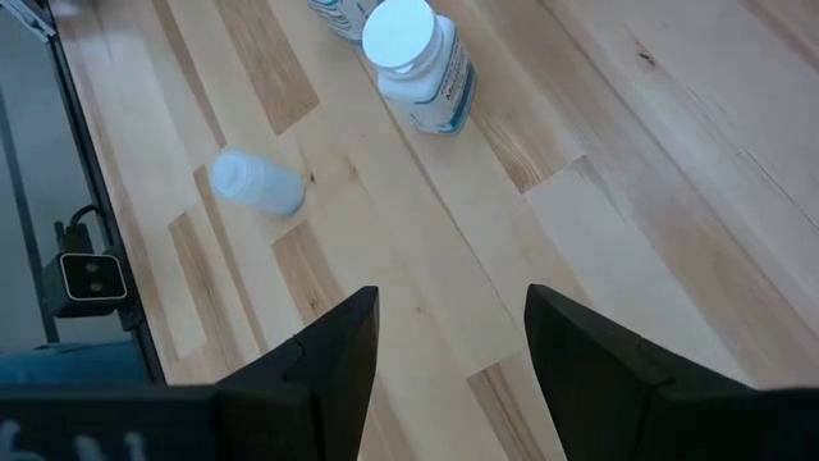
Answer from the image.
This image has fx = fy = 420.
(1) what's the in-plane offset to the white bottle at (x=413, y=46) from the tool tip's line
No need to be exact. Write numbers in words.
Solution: Twelve millimetres to the left, seventy-one millimetres up.
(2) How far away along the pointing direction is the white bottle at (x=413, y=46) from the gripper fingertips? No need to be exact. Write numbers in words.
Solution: One hundred twenty-seven millimetres.
